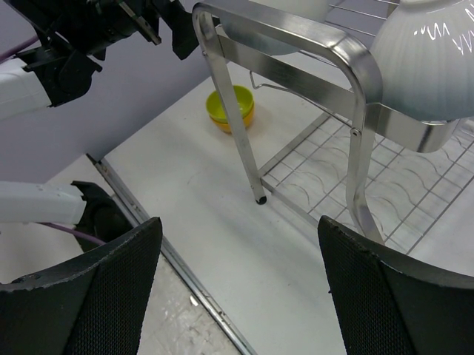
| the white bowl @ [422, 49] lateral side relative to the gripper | right |
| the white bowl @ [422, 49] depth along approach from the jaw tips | 9.0 centimeters |
